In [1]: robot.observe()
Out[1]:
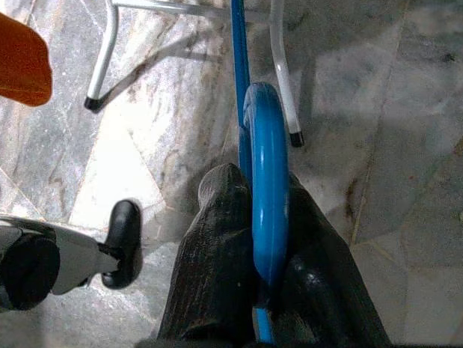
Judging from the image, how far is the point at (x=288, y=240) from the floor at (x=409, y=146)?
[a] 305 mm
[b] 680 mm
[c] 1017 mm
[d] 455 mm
[b] 680 mm
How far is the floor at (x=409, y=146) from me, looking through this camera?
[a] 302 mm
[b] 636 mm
[b] 636 mm
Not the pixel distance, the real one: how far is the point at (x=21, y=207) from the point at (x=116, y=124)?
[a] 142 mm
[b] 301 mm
[b] 301 mm
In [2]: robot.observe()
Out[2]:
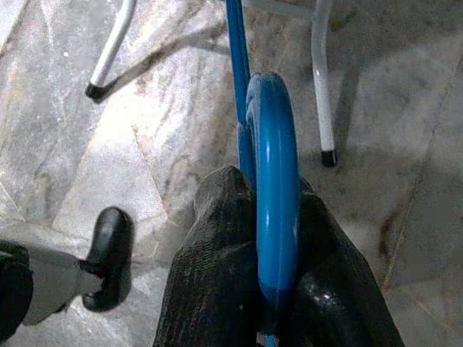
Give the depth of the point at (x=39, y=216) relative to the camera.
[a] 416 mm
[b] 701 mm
[b] 701 mm
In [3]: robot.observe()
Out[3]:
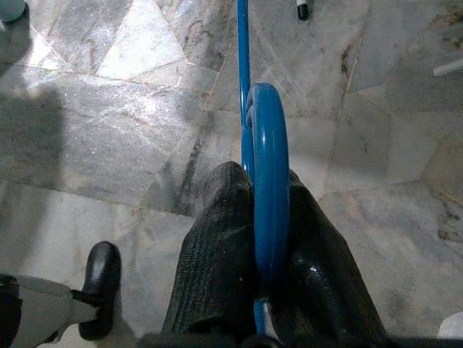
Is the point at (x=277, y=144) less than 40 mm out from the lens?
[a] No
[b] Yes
[a] No
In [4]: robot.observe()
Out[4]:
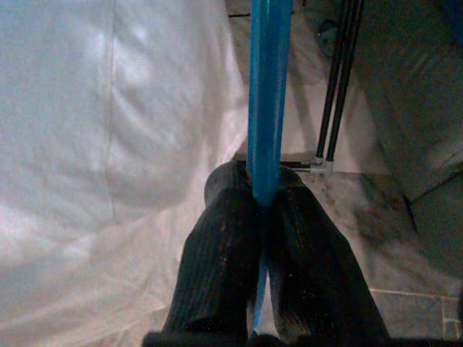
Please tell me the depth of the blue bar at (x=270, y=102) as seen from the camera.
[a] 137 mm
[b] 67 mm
[b] 67 mm
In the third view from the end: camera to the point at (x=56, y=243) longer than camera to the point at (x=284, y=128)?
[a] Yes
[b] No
[a] Yes
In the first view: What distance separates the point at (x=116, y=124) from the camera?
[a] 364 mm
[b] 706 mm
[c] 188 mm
[b] 706 mm
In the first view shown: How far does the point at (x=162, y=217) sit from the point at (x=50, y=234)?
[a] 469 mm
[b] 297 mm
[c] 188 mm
[b] 297 mm
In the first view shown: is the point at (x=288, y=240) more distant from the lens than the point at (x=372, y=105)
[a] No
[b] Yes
[a] No
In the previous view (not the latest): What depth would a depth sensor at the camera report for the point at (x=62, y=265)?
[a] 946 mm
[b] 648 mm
[b] 648 mm
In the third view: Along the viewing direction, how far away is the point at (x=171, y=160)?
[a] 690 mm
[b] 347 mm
[a] 690 mm
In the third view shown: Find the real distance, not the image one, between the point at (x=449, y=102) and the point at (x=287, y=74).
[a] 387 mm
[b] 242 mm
[a] 387 mm
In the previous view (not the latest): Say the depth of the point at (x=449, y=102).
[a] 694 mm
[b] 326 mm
[a] 694 mm
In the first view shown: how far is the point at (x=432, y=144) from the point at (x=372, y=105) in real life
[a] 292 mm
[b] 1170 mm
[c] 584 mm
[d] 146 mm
[d] 146 mm
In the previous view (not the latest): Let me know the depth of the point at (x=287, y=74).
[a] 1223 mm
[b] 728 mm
[b] 728 mm
